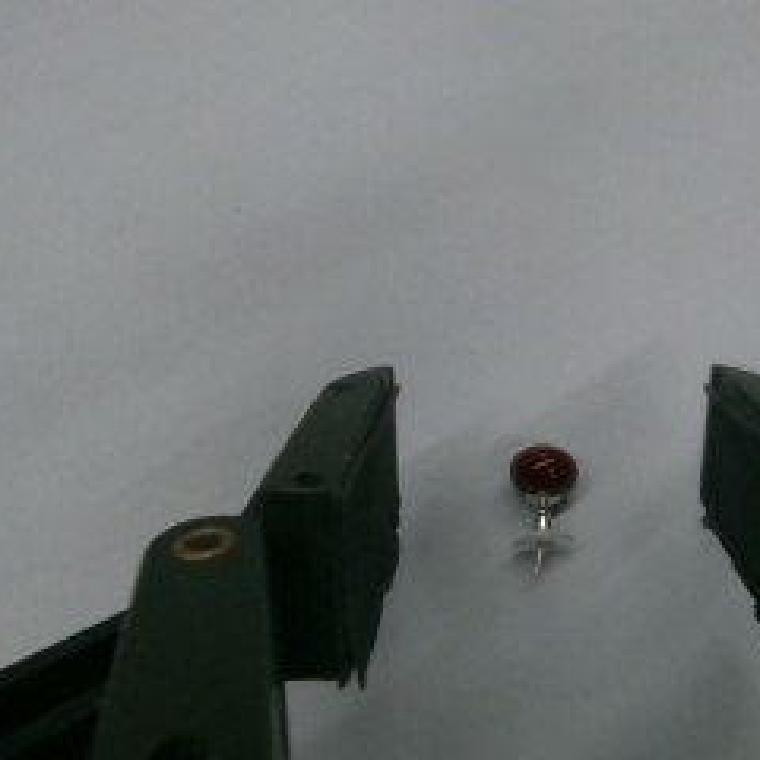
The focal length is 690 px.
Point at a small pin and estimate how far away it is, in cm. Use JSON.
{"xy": [543, 467], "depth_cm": 11.8}
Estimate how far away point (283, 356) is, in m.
0.136
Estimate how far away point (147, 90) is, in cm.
16.6
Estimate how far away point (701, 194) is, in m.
0.149
